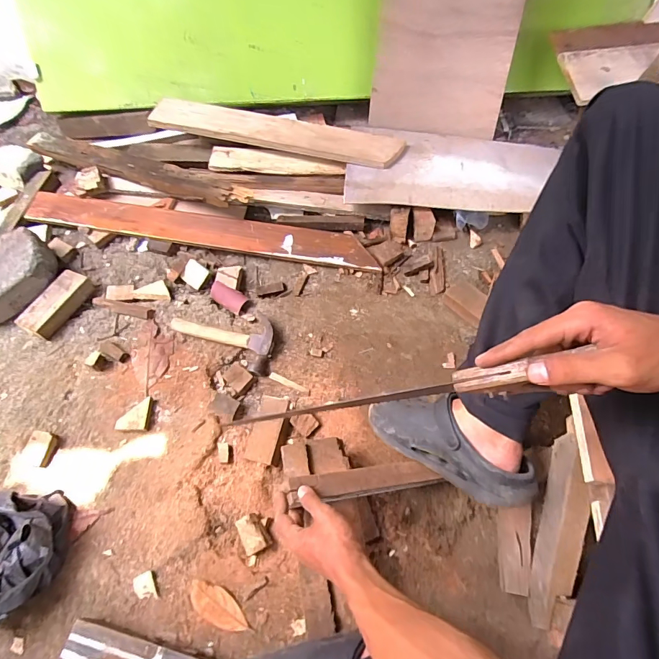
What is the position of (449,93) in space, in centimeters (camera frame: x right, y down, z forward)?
(29.9, -58.9, 101.0)

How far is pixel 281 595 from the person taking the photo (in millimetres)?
619

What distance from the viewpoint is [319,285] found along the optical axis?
895mm

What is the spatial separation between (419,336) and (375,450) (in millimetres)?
245

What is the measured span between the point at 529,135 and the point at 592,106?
2.484 ft

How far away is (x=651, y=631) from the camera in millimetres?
256

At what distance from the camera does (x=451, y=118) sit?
104.1 cm

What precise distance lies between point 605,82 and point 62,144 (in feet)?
4.370

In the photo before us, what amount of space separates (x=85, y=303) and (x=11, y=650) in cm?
61.7

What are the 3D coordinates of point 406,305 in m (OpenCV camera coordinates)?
(0.162, -0.051, 0.858)

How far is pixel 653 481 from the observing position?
0.310m

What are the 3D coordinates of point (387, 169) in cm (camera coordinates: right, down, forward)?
(13.8, -38.2, 96.6)

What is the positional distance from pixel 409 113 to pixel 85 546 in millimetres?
1144

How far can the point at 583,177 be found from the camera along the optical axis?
0.448 meters

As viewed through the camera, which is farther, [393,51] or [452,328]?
[393,51]

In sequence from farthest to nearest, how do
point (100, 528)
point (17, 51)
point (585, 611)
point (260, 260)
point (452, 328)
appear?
point (17, 51), point (260, 260), point (452, 328), point (100, 528), point (585, 611)

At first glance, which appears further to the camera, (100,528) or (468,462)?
(100,528)

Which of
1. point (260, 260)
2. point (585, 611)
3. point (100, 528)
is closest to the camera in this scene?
point (585, 611)

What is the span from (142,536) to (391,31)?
1161 mm

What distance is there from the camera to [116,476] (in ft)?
2.346

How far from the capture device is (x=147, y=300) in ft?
2.926

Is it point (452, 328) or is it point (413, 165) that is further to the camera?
point (413, 165)

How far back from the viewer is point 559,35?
96.9 cm
